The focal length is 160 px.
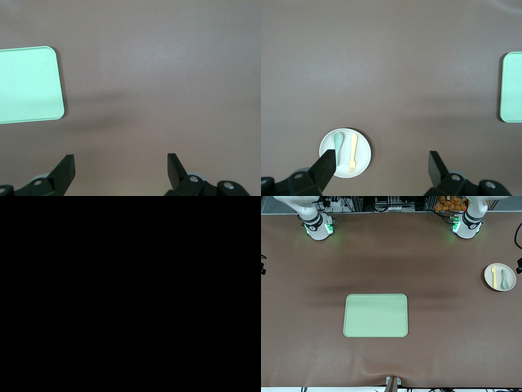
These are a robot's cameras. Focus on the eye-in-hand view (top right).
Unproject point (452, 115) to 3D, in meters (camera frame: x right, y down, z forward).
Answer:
(0.233, 0.060, 0.612)

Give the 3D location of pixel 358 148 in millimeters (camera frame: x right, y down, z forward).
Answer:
(-135, 191, 619)

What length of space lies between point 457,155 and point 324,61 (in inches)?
24.78

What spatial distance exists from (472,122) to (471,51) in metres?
0.272

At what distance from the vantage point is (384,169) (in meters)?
0.632

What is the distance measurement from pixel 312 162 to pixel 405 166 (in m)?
0.375

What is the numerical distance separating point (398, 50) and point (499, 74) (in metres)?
0.396

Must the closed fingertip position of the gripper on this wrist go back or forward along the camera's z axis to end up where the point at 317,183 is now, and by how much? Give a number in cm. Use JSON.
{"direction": "back", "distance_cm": 4.7}

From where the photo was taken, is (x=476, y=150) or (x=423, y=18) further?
(x=476, y=150)

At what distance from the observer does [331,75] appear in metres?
0.599

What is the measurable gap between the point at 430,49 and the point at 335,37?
14.12 inches

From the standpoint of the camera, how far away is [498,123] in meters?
0.615

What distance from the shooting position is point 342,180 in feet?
2.093

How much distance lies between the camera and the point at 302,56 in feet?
1.941

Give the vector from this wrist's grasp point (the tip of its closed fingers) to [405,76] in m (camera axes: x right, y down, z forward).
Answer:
(0.060, -0.150, 0.435)

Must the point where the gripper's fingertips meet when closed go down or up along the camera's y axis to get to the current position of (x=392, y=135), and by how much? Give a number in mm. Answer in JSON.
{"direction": "down", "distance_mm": 79}

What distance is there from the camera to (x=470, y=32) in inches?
22.97

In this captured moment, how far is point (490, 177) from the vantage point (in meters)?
0.633

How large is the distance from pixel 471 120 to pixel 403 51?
1.229 ft

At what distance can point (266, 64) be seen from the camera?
594 millimetres

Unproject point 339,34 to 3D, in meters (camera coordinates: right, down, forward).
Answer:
(-0.198, -0.244, 0.584)

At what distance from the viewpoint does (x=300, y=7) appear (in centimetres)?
57.5

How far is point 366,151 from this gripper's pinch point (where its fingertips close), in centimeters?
48.1

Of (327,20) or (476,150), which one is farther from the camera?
(476,150)
